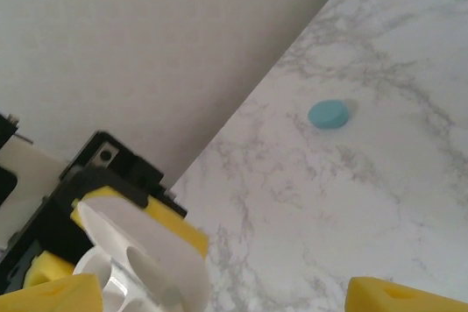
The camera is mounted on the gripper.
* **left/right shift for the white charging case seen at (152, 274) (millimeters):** left 20
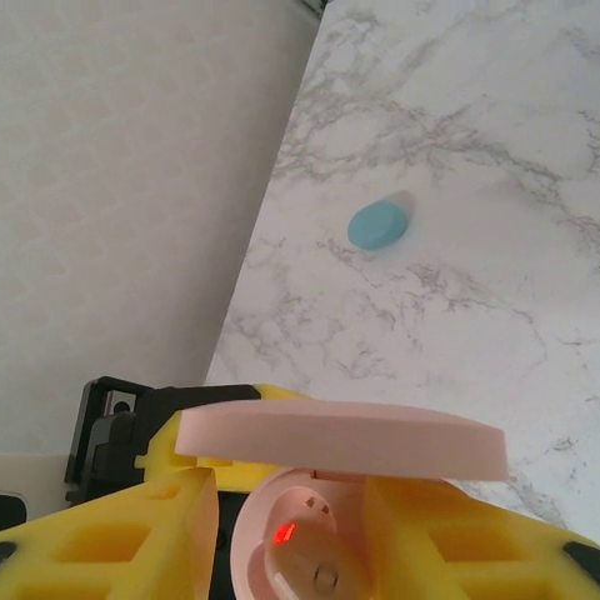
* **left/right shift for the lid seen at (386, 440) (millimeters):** right 12
